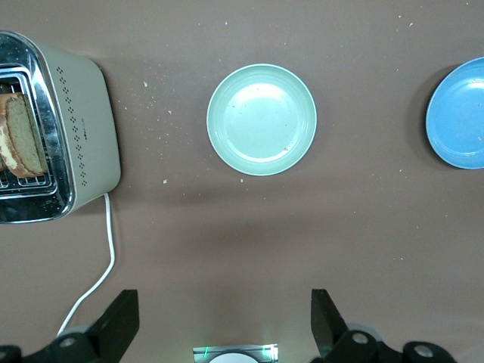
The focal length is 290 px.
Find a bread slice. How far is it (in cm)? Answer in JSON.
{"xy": [19, 151], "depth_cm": 35.1}
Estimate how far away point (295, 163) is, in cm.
55.3
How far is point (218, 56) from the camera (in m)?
0.525
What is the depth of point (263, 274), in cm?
62.7
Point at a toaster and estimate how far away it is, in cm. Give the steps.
Pixel: (61, 83)
Edge pixels: (60, 49), (60, 217)
Apparent size = 217 - 49 = 168 px
Real size ≈ 24.0 cm
Depth = focal length * real size / apparent size = 290 * 24.0 / 168 = 41.4 cm
